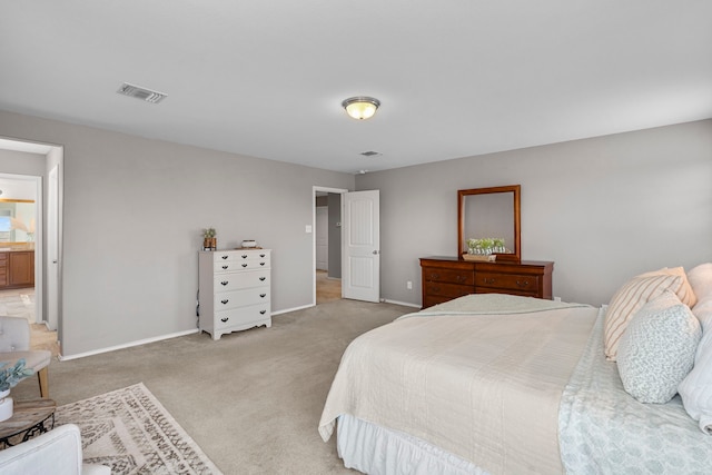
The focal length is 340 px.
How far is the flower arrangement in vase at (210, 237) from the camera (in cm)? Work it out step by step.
Opposite edges: (209, 227), (210, 250)
True span ≈ 29.8 cm
Span in pixels = √((210 - 209)² + (250 - 227)²) = 23 px
Distance = focal length · true span / span in pixels = 340 · 29.8 / 23 = 440.5 cm
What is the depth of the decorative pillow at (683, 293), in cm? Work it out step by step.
Opposite edges: (638, 275), (692, 307)
True span ≈ 32.4 cm
Span in pixels = √((692 - 638)² + (307 - 275)²) = 63 px
Distance = focal length · true span / span in pixels = 340 · 32.4 / 63 = 174.9 cm
